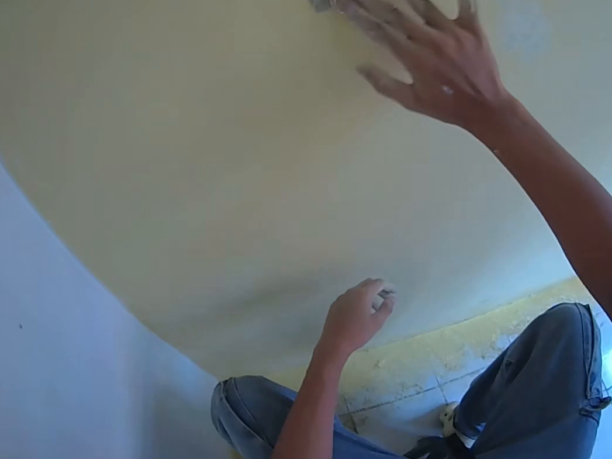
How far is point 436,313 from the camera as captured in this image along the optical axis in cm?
101.5

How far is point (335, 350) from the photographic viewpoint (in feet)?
1.642

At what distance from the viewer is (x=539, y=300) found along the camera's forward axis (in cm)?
112.0

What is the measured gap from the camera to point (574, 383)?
15.89 inches

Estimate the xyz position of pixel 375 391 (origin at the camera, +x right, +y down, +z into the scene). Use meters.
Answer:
(0.201, 0.512, 1.033)

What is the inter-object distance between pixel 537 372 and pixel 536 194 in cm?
34.2

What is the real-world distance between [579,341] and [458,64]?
1.573ft

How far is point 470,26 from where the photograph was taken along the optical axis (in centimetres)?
25.7

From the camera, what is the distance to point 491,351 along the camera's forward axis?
1.047 m

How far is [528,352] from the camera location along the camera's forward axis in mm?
497

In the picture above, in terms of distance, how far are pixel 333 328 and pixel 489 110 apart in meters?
0.380

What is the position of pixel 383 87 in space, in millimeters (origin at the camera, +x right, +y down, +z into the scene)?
(69, -132, 309)

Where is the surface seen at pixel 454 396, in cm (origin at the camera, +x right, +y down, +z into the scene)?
(44.9, 54.2, 98.2)

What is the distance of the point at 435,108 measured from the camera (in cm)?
30.7

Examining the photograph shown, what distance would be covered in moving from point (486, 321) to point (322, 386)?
881 mm

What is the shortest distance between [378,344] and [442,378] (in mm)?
241

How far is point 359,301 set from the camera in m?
0.542
